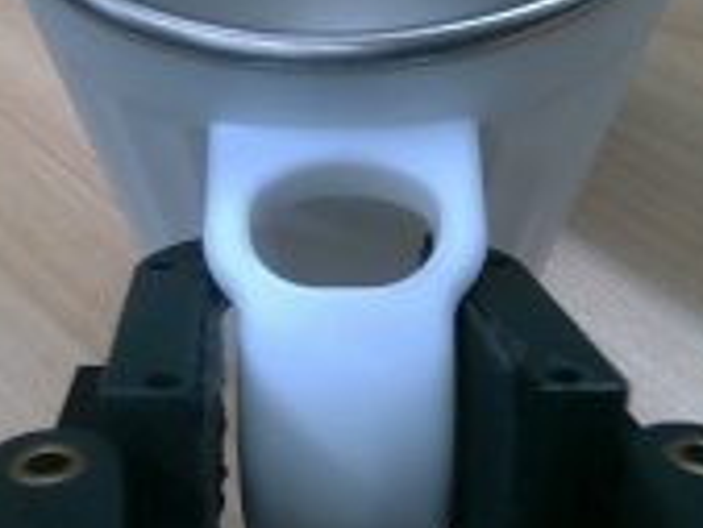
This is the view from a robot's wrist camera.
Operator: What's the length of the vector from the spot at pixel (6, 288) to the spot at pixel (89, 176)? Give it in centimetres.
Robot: The distance is about 3.1 cm.
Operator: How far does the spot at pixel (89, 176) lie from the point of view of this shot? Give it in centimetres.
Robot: That's 19.5 cm.
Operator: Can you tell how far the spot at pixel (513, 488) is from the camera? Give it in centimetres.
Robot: About 7.2 cm from the camera.
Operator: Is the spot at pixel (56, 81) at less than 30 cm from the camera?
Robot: Yes.
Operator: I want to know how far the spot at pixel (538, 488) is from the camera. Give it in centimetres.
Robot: The camera is 7.2 cm from the spot at pixel (538, 488).
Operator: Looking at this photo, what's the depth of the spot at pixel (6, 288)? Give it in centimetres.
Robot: 18.2 cm from the camera.
